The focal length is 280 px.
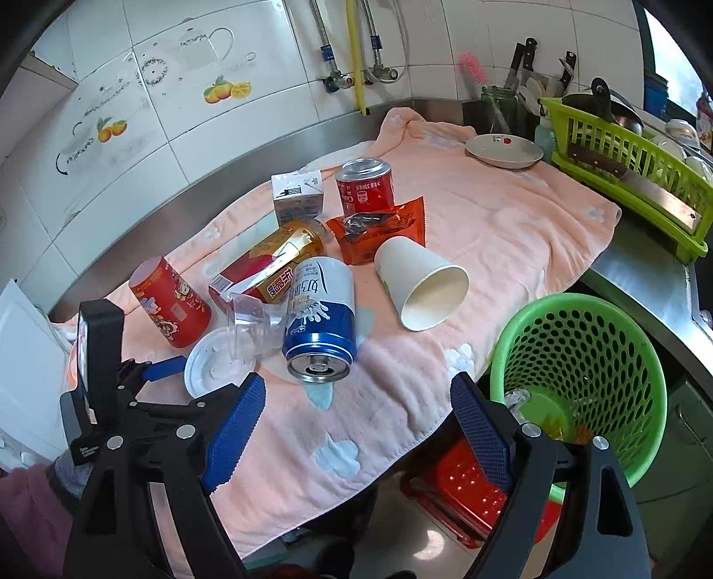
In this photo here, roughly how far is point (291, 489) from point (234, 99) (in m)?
0.631

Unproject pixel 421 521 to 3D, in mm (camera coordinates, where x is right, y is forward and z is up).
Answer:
(213, 662, -710)

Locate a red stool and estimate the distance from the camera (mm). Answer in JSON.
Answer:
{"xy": [468, 490], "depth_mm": 363}

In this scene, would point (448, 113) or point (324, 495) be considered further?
point (448, 113)

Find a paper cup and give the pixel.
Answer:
[419,285]

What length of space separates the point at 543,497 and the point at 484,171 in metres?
0.556

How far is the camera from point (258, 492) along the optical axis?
184 mm

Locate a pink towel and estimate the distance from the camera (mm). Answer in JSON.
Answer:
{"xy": [490, 232], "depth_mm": 334}

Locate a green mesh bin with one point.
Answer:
(579, 356)

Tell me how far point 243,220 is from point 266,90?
0.293 meters

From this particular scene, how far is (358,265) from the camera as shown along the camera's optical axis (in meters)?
0.343

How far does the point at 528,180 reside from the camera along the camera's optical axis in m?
0.417

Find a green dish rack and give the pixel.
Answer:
[624, 169]

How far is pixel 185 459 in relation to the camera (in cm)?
5.8

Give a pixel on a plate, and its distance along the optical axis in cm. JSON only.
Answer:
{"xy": [504, 152], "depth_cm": 49.0}

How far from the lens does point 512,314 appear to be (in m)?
0.269

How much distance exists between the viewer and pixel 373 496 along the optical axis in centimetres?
64.8

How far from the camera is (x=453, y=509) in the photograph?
1.245 ft

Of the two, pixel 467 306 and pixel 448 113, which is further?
pixel 448 113

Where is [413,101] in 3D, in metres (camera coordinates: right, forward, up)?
(0.167, 0.622, 0.579)

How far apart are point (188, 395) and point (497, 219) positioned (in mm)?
466

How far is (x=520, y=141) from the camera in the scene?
1.607 feet

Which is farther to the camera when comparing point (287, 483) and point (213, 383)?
point (213, 383)
